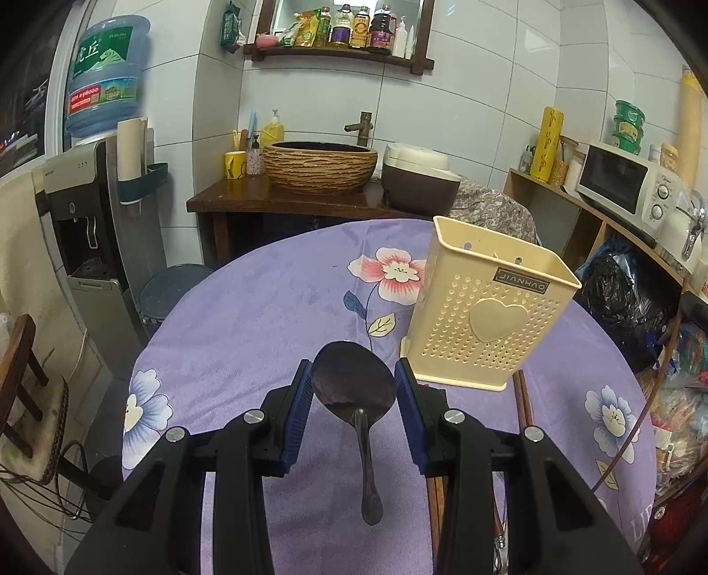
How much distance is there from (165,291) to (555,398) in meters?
0.97

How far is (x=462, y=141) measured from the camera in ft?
3.33

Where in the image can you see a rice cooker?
[421,182]

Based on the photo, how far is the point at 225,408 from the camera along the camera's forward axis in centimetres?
21.4

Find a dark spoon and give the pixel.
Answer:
(354,389)

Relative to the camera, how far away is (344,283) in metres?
0.39

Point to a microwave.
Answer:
(628, 182)

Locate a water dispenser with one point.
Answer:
(84, 212)

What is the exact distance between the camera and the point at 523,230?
78.3 cm

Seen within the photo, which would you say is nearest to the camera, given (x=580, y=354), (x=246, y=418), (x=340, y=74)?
(x=246, y=418)

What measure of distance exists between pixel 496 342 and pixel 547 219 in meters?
1.23

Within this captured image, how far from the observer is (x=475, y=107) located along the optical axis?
2.981 ft

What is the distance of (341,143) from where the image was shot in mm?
1018

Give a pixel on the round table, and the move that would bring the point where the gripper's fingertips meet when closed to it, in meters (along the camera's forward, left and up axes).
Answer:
[266, 310], offset (0.198, 0.111, 0.018)

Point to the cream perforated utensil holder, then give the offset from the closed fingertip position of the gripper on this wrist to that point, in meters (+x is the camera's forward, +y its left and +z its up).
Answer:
[487, 310], offset (0.078, -0.111, 0.024)

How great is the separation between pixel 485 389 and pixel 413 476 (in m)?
0.14

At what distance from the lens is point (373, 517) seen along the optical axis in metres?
0.09

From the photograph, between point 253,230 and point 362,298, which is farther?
point 253,230

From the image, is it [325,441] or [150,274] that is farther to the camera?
[150,274]

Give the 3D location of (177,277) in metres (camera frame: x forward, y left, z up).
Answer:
(0.771, 0.594, 0.066)

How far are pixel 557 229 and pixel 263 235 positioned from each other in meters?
1.34

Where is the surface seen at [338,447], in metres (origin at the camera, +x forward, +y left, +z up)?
(0.204, 0.014, -0.127)

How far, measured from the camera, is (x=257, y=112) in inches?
35.38
